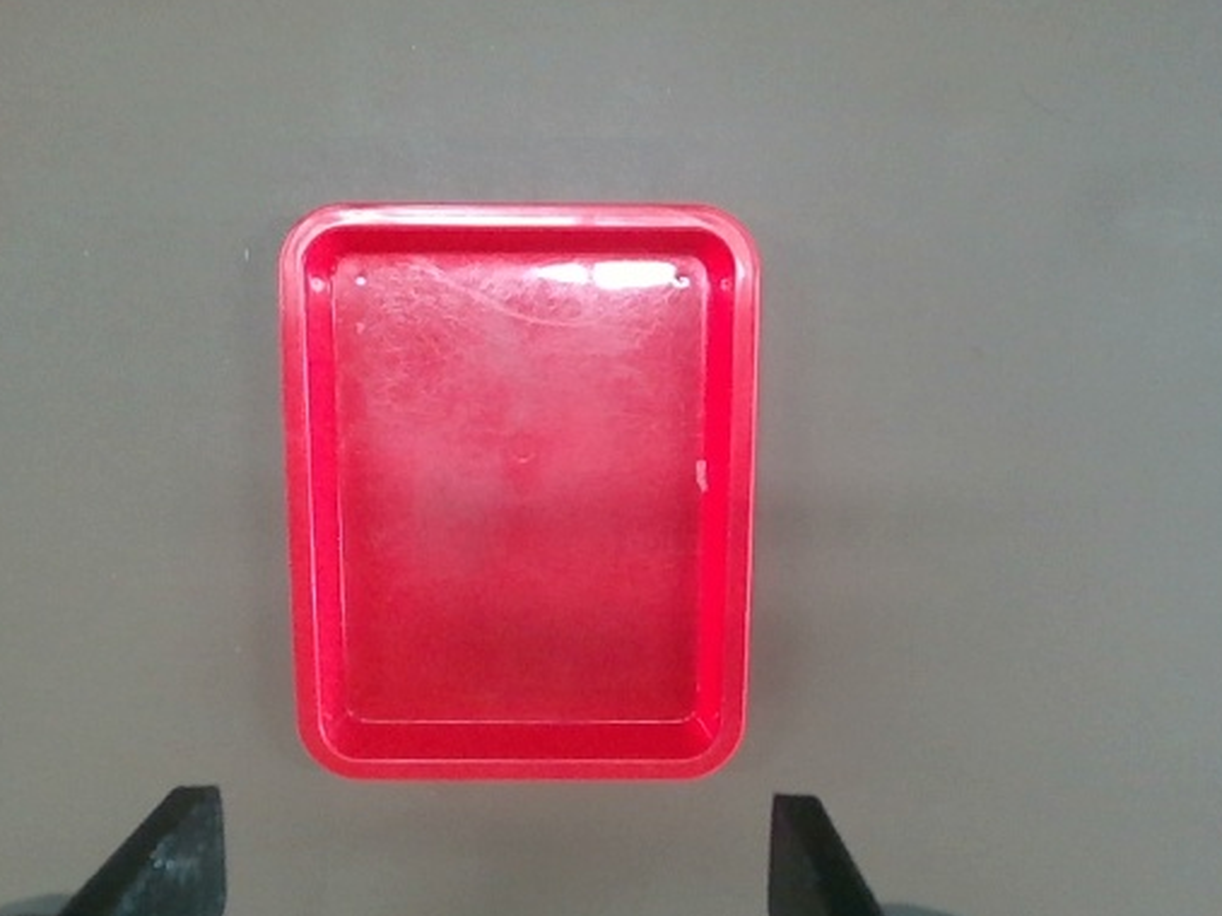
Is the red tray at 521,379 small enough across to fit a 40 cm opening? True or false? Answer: True
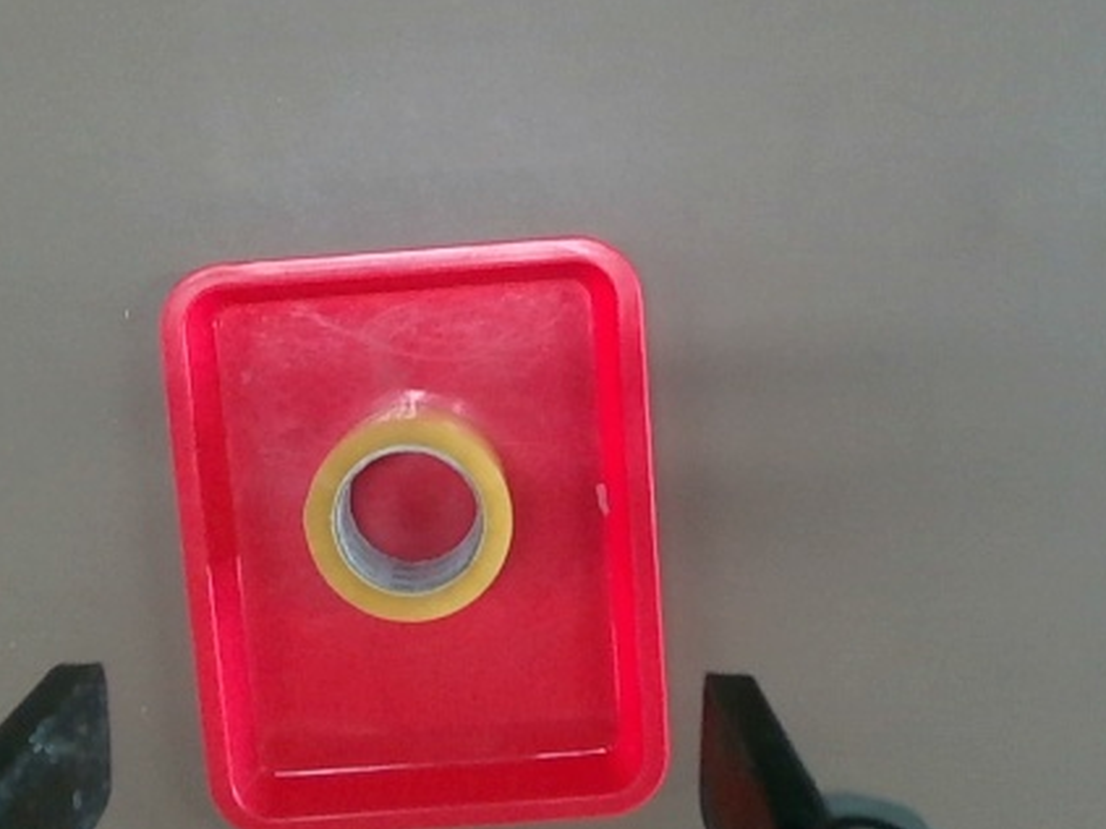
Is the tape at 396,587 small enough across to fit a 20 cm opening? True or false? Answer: True
